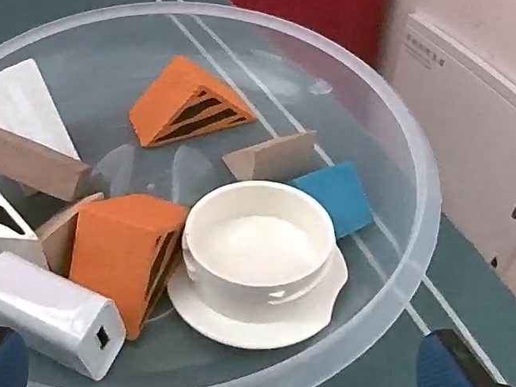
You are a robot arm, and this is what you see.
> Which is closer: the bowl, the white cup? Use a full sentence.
Of the bowl and the white cup, the shallower in depth is the white cup.
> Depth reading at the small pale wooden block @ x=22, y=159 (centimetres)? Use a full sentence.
From the viewpoint of this photo, the small pale wooden block @ x=22, y=159 is 18.2 cm away.
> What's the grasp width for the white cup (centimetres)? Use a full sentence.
The real width of the white cup is roughly 4.9 cm.
